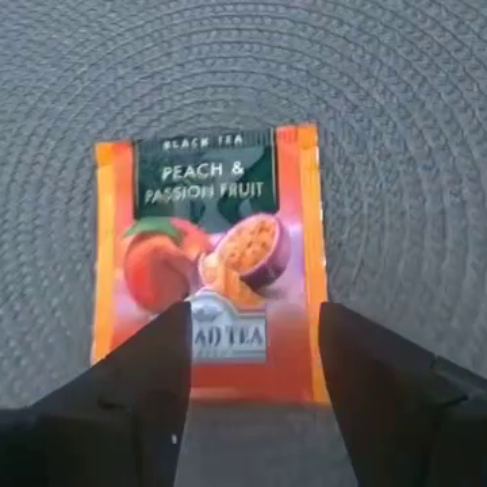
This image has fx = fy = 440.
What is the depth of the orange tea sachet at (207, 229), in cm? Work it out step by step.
Actual size ≈ 7.4 cm
Opposite edges: (206, 134), (209, 398)
Size in the image = √((209 - 206)² + (398 - 134)²) = 264 px
Depth = focal length · actual size / size in the image = 440 · 7.4 / 264 = 12.3 cm
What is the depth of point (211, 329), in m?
0.12
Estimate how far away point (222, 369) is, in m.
0.12
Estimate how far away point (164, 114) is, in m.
0.14
